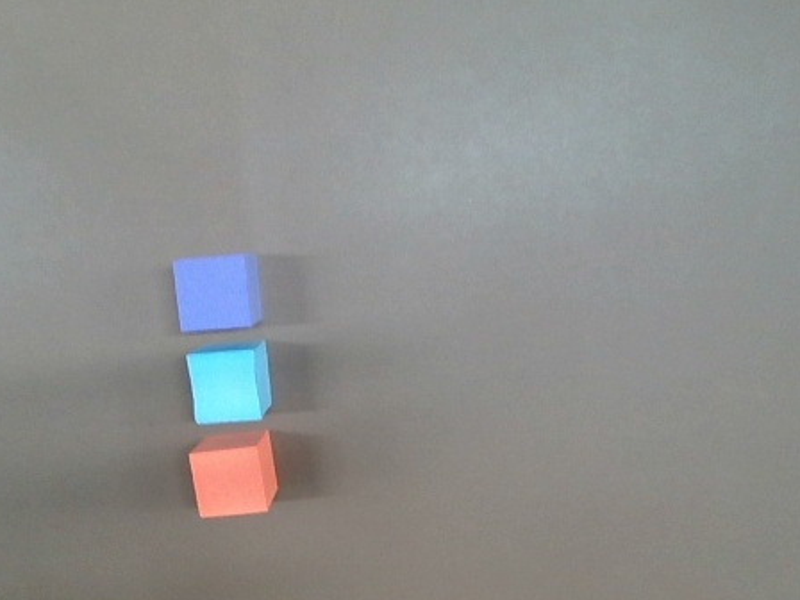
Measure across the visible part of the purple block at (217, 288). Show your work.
Real size ≈ 6.2 cm
Edge pixels: (214, 255), (221, 330)
Size in pixels = √((221 - 214)² + (330 - 255)²) = 75 px
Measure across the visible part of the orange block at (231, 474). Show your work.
Real size ≈ 7.5 cm
Edge pixels: (192, 479), (275, 469)
Size in pixels = √((275 - 192)² + (479 - 469)²) = 84 px
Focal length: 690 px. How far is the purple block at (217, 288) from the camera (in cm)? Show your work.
Distance from the camera = focal length · real size / size in pixels = 690 · 6.2 / 75 = 57.0 cm
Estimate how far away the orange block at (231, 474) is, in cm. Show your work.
Distance from the camera = focal length · real size / size in pixels = 690 · 7.5 / 84 = 61.6 cm
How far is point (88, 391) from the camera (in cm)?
65.8
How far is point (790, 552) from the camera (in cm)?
65.4
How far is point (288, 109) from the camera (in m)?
0.590
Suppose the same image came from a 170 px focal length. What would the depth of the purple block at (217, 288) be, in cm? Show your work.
Distance from the camera = focal length · real size / size in pixels = 170 · 6.2 / 75 = 14.1 cm
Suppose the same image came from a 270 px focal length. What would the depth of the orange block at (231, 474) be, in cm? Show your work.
Distance from the camera = focal length · real size / size in pixels = 270 · 7.5 / 84 = 24.1 cm
